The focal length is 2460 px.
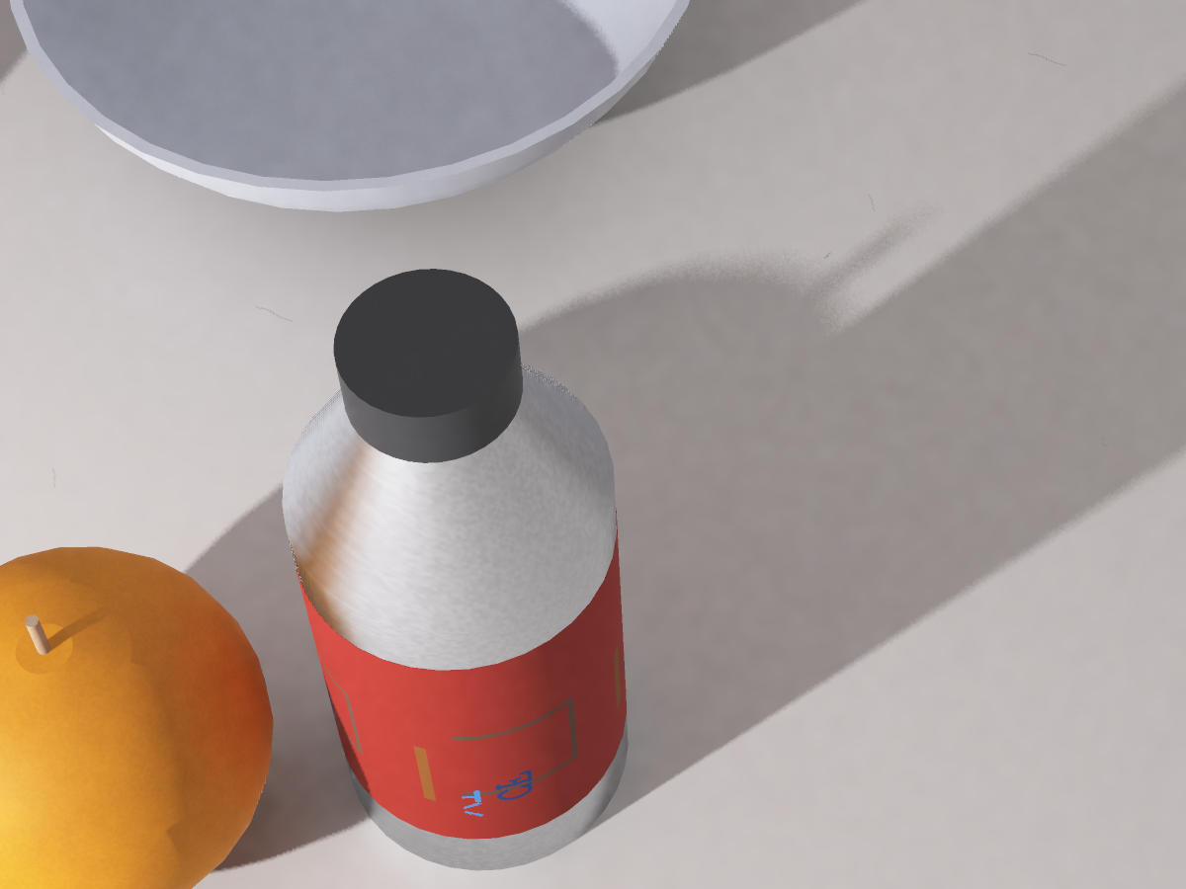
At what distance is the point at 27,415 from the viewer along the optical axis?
0.565 meters

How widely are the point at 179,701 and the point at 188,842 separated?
2.7cm

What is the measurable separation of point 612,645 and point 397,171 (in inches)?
7.01

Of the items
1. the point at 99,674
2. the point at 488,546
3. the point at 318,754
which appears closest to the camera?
the point at 488,546

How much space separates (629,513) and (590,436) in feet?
0.374

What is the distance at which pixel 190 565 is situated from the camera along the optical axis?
1.773 feet

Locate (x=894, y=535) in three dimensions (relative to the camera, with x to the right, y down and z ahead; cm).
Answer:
(6.6, 2.0, 53.8)

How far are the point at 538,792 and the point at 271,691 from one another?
77mm

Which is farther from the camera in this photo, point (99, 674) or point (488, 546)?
point (99, 674)

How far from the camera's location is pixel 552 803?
48.1 centimetres

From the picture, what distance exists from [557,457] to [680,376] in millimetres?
150

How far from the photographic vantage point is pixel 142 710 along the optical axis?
44.9 centimetres

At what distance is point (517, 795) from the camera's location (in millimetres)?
471

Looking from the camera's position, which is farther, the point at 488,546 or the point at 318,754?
the point at 318,754

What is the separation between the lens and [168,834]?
0.454 m

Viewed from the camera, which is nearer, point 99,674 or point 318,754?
point 99,674

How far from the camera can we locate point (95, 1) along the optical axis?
608 mm

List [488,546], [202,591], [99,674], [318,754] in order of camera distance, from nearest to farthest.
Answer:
[488,546]
[99,674]
[202,591]
[318,754]

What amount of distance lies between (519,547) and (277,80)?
0.238 metres

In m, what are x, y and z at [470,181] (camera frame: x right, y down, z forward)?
(-0.027, -0.059, 0.551)

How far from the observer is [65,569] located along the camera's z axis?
466 millimetres

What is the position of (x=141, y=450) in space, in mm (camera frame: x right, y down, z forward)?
(-102, 1, 558)

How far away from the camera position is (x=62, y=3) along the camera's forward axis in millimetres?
598
